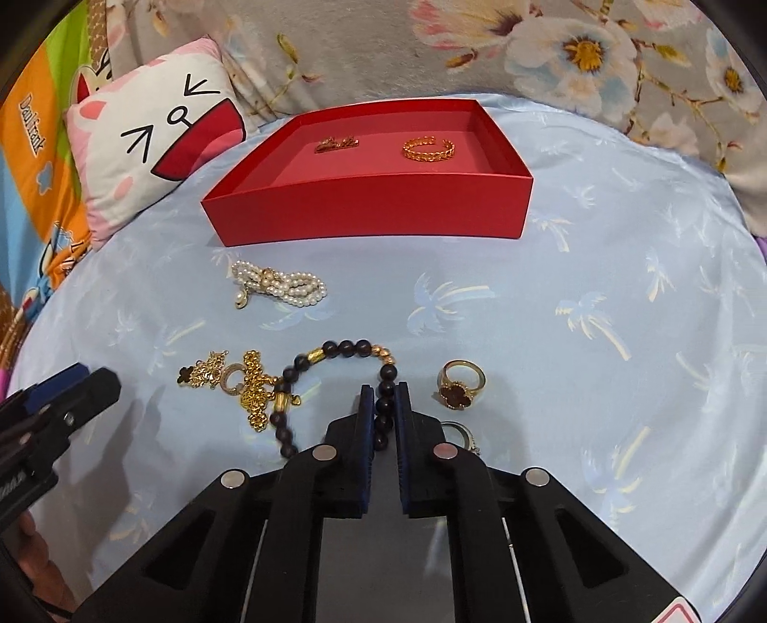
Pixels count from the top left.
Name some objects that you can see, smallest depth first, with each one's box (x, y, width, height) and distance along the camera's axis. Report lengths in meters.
1. silver ring: [441, 421, 39, 35]; 0.111 m
2. gold ring: [438, 360, 48, 50]; 0.122 m
3. black bead bracelet: [269, 340, 128, 119]; 0.125 m
4. gold hair clip: [177, 350, 124, 82]; 0.135 m
5. white pearl bracelet: [231, 260, 96, 49]; 0.171 m
6. gold ring: [402, 137, 53, 25]; 0.277 m
7. red box: [202, 99, 331, 147]; 0.281 m
8. gold hair clip: [314, 136, 45, 17]; 0.325 m

